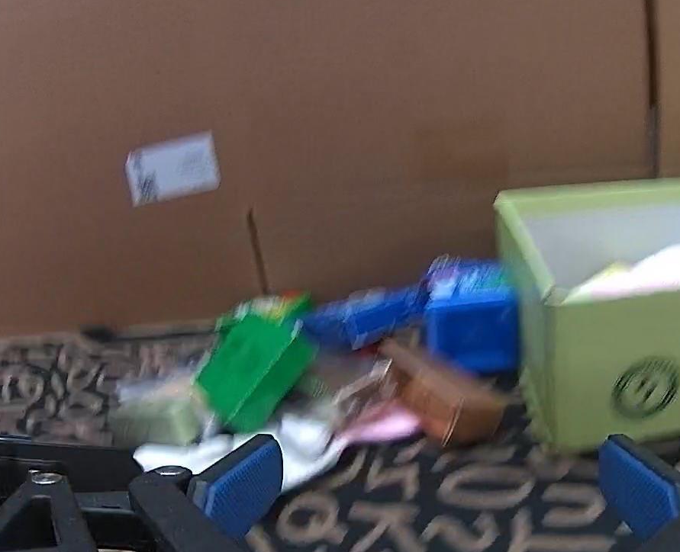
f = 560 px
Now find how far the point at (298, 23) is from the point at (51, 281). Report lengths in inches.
11.9 in

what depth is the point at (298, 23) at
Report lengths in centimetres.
40.1 cm

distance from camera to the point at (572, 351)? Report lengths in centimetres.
22.4 cm

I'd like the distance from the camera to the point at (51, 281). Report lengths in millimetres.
466 mm

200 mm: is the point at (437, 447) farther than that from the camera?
Yes

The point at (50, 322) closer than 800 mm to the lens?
Yes

